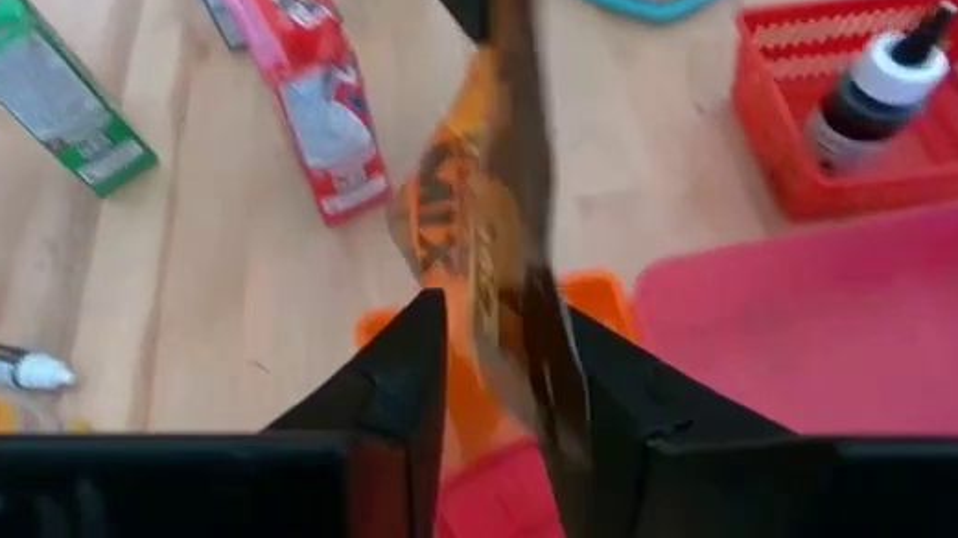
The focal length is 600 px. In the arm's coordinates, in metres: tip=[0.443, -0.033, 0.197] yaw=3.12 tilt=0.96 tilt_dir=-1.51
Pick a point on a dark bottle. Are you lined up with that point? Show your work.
Dark bottle: pixel (881, 85)
Spot straight below the gripper: (494, 442)
Error right in the picture ≈ 0.167 m
Error up in the picture ≈ 0.133 m
Picture right, in the arm's axes = (cos(yaw), sin(yaw)) = (cos(3.12), sin(3.12)) = (-1.000, 0.022)
Picture up, in the arm's axes = (-sin(yaw), cos(yaw)) = (-0.022, -1.000)
Move = error right × picture right + error up × picture up = 0.167 × (-1.000, 0.022) + 0.133 × (-0.022, -1.000) = (-0.170, -0.129) m
Goal = tip + move = (0.443, -0.033) + (-0.170, -0.129) = (0.273, -0.162) m
Distance to move = √((-0.170)² + (-0.129)²) = 0.213 m
Lined up (within 0.02 m)? 0.213 ≥ 0.02, so no
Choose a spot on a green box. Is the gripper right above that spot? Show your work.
Green box: pixel (24, 69)
Spot straight below the gripper: (494, 442)
Error right in the picture ≈ -0.211 m
Error up in the picture ≈ 0.164 m
Picture right, in the arm's axes = (cos(yaw), sin(yaw)) = (cos(3.12), sin(3.12)) = (-1.000, 0.022)
Picture up, in the arm's axes = (-sin(yaw), cos(yaw)) = (-0.022, -1.000)
Move = error right × picture right + error up × picture up = -0.211 × (-1.000, 0.022) + 0.164 × (-0.022, -1.000) = (0.207, -0.169) m
Goal = tip + move = (0.443, -0.033) + (0.207, -0.169) = (0.650, -0.202) m
Distance to move = √(0.207² + (-0.169)²) = 0.267 m
Lined up (within 0.02 m)? 0.267 ≥ 0.02, so no
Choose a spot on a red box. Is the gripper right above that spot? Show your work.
Red box: pixel (314, 85)
Spot straight below the gripper: (494, 442)
Error right in the picture ≈ -0.067 m
Error up in the picture ≈ 0.138 m
Picture right, in the arm's axes = (cos(yaw), sin(yaw)) = (cos(3.12), sin(3.12)) = (-1.000, 0.022)
Picture up, in the arm's axes = (-sin(yaw), cos(yaw)) = (-0.022, -1.000)
Move = error right × picture right + error up × picture up = -0.067 × (-1.000, 0.022) + 0.138 × (-0.022, -1.000) = (0.064, -0.139) m
Goal = tip + move = (0.443, -0.033) + (0.064, -0.139) = (0.507, -0.172) m
Distance to move = √(0.064² + (-0.139)²) = 0.153 m
Lined up (within 0.02 m)? 0.153 ≥ 0.02, so no
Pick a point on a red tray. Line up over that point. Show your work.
Red tray: pixel (780, 152)
Spot straight below the gripper: (494, 442)
Error right in the picture ≈ 0.150 m
Error up in the picture ≈ 0.143 m
Picture right, in the arm's axes = (cos(yaw), sin(yaw)) = (cos(3.12), sin(3.12)) = (-1.000, 0.022)
Picture up, in the arm's axes = (-sin(yaw), cos(yaw)) = (-0.022, -1.000)
Move = error right × picture right + error up × picture up = 0.150 × (-1.000, 0.022) + 0.143 × (-0.022, -1.000) = (-0.153, -0.140) m
Goal = tip + move = (0.443, -0.033) + (-0.153, -0.140) = (0.290, -0.173) m
Distance to move = √((-0.153)² + (-0.140)²) = 0.207 m
Lined up before moving (within 0.02 m)? 0.207 ≥ 0.02, so no
